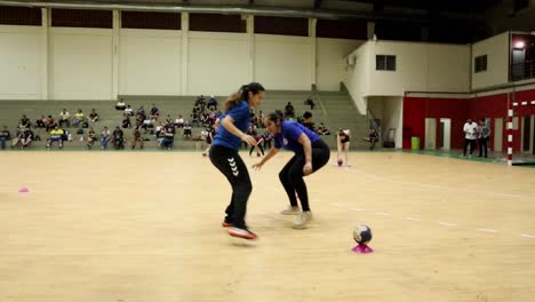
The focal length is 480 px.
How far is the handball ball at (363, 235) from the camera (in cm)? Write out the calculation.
Edge pixels: (352, 234), (372, 234)
True size ≈ 19.8 cm
Size in pixels = 372 - 352 = 20 px
Distance from the camera = focal length * true size / size in pixels = 480 * 19.8 / 20 = 475.2 cm
